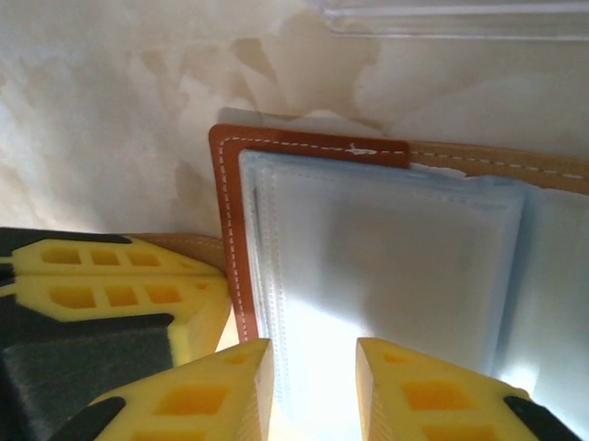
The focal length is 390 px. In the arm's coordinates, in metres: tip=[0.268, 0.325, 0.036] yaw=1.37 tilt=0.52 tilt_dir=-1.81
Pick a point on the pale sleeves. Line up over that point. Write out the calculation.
Pale sleeves: pixel (391, 256)
Spot straight below the gripper: (337, 326)
Error right in the picture ≈ 0.013 m
Error up in the picture ≈ 0.025 m
Picture right, in the arm's axes = (cos(yaw), sin(yaw)) = (cos(1.37), sin(1.37)) = (0.199, 0.980)
Picture up, in the arm's axes = (-sin(yaw), cos(yaw)) = (-0.980, 0.199)
Move = error right · picture right + error up · picture up = 0.013 · (0.199, 0.980) + 0.025 · (-0.980, 0.199) = (-0.022, 0.018) m
New position = tip + move = (0.268, 0.325) + (-0.022, 0.018) = (0.246, 0.343) m
Length of the move = √((-0.022)² + 0.018²) = 0.028 m
Already lined up (within 0.02 m)? 0.028 ≥ 0.02, so no
